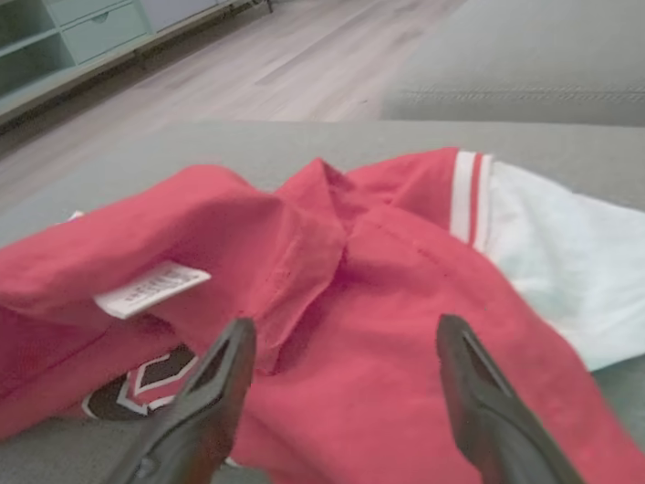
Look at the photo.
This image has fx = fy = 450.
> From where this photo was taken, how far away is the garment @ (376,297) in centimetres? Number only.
14.4
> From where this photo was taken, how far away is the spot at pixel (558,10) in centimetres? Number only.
54.1
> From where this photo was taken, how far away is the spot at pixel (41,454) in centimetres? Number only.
17.9
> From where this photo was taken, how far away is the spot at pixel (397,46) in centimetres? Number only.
187.3
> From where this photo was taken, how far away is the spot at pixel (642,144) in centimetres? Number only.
25.8
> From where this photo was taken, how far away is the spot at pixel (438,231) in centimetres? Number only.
15.8
